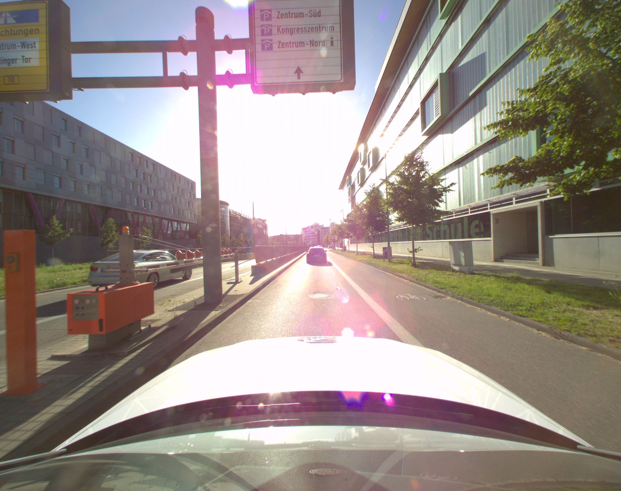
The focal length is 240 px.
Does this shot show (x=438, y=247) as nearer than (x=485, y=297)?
No

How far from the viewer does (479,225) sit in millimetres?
22243

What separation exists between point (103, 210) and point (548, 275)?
7295 centimetres

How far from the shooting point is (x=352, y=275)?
12.1 meters

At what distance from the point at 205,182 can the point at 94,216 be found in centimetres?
6301

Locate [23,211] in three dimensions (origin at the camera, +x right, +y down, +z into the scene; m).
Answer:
(-46.77, -5.52, 39.99)

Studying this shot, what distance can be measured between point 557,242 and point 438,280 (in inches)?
264

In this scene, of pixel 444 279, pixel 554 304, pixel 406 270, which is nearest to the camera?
pixel 554 304

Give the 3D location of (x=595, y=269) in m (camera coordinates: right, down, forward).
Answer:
(10.90, 0.90, 9.00)

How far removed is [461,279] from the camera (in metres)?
8.60

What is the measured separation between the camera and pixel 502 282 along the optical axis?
288 inches

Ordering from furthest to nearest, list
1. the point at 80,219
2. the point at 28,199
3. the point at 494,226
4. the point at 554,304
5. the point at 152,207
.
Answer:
the point at 152,207, the point at 80,219, the point at 28,199, the point at 494,226, the point at 554,304

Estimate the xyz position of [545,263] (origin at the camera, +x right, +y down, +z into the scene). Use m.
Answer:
(11.01, 0.83, 11.08)

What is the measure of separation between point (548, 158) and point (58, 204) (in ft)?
214

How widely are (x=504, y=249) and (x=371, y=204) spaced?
38.1 ft

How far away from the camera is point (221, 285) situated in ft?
21.1

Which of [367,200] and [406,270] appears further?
[367,200]

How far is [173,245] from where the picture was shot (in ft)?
261

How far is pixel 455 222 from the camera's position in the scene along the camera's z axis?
946 inches

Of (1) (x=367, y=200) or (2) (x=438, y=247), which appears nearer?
(2) (x=438, y=247)

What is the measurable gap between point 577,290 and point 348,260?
17908 millimetres

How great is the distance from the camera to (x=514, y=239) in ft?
46.5

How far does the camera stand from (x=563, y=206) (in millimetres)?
13378
